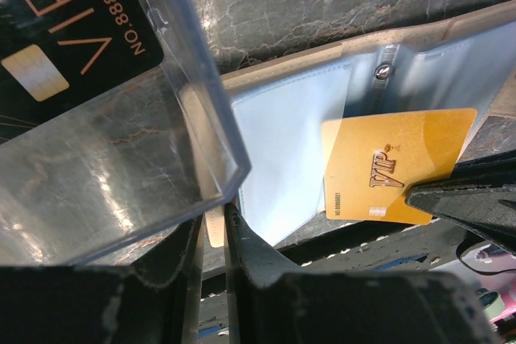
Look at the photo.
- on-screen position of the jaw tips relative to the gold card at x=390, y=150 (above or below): below
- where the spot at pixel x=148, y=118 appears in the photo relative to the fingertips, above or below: above
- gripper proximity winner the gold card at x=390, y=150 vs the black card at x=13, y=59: the gold card
